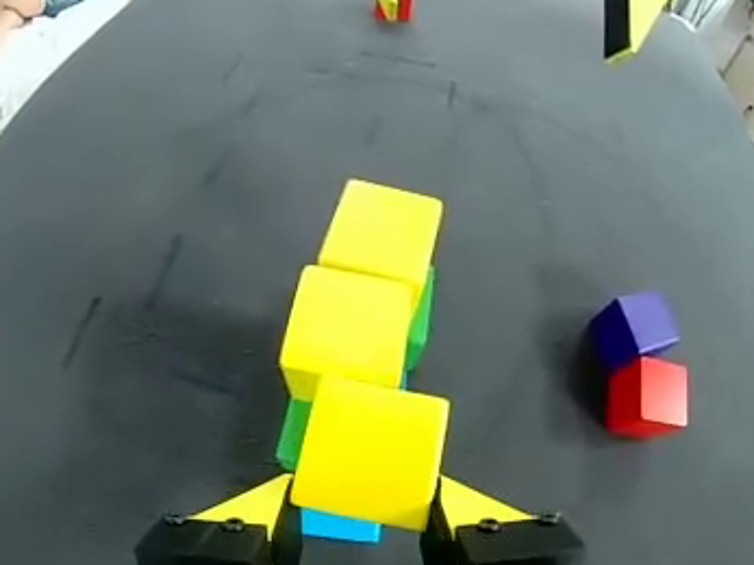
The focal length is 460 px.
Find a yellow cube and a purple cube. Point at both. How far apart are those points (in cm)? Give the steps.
Yellow cube: pixel (374, 440), depth ≈ 9.6 cm
Purple cube: pixel (635, 324), depth ≈ 18.9 cm
Offset across the image ≈ 12.9 cm
Depth offset = 18.9 − 9.6 = 9.3 cm
Straight-line distance = √(offset across the image² + depth offset²) = √(12.9² + 9.3²) = 15.9 cm
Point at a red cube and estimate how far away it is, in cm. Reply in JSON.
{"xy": [650, 385], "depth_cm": 17.6}
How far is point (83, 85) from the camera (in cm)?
29.4
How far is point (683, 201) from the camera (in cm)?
27.4
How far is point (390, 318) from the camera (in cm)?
11.9
